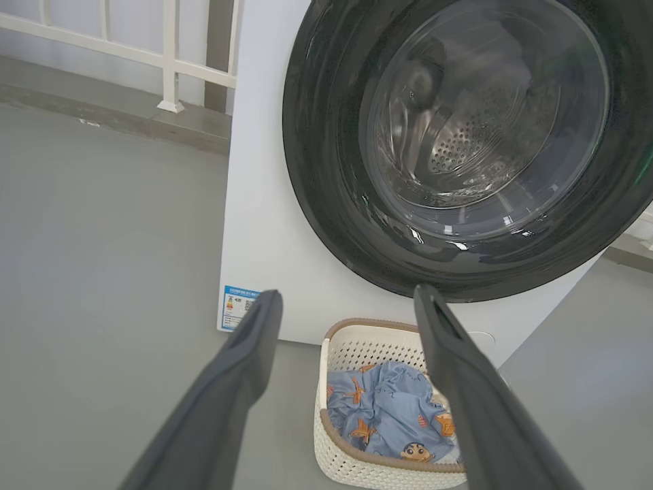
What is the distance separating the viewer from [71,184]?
2.859ft

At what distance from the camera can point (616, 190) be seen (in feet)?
1.30

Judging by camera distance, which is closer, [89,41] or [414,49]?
[414,49]

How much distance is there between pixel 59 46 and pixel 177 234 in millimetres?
872

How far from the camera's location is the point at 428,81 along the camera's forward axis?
397mm

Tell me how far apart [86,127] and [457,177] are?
1197mm

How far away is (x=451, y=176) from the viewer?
18.77 inches

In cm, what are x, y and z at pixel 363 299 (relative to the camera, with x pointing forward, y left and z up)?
(56.0, -6.2, -9.2)

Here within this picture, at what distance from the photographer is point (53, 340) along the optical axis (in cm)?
55.0

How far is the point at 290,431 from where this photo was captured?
520 mm

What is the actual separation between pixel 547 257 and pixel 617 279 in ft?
3.92

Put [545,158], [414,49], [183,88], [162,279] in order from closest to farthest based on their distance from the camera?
[414,49] → [545,158] → [162,279] → [183,88]

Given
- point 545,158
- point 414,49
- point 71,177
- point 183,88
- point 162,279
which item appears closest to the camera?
point 414,49

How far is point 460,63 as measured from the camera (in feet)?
1.25

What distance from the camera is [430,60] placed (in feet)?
1.24

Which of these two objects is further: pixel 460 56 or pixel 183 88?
pixel 183 88

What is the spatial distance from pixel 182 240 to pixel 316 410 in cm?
53.0

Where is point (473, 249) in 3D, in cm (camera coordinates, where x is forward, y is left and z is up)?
(48.1, -21.6, -0.8)

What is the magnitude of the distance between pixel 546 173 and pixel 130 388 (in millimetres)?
680

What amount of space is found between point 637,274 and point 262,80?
5.783 ft

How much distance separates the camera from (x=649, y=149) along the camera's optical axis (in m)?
0.36

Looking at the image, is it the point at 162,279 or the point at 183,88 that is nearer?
the point at 162,279

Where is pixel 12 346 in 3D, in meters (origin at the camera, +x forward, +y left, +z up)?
(0.528, 0.469, -0.151)
